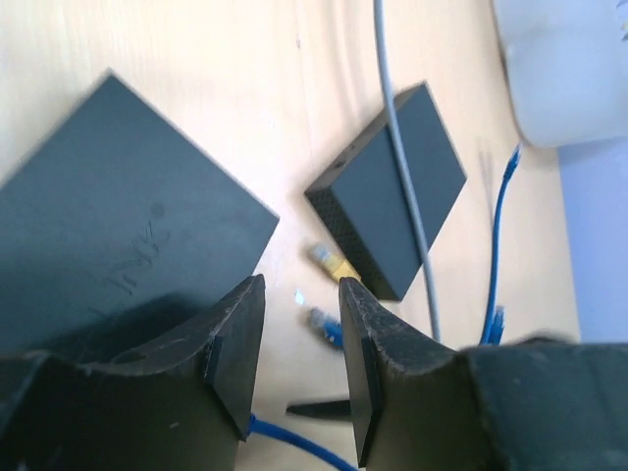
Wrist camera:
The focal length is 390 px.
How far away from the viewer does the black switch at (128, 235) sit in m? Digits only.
0.15
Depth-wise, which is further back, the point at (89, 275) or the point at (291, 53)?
point at (291, 53)
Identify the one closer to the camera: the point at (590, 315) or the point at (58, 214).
point at (58, 214)
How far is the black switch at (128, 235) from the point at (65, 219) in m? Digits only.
0.02
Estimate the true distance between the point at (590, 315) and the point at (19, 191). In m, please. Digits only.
0.81
